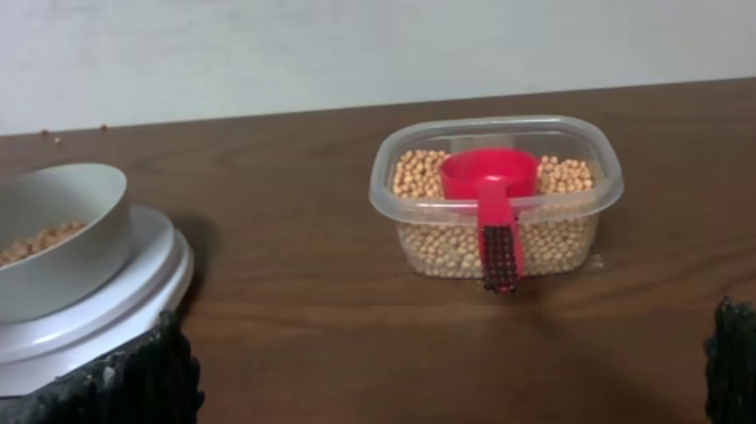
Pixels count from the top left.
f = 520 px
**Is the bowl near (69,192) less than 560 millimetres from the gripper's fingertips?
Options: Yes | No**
Yes

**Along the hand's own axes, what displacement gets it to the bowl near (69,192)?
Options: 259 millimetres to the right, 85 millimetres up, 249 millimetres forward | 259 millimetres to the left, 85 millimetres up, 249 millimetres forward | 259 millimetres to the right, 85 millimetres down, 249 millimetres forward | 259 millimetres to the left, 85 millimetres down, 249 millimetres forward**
259 millimetres to the left, 85 millimetres down, 249 millimetres forward

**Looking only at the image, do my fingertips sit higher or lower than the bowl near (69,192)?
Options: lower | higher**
lower

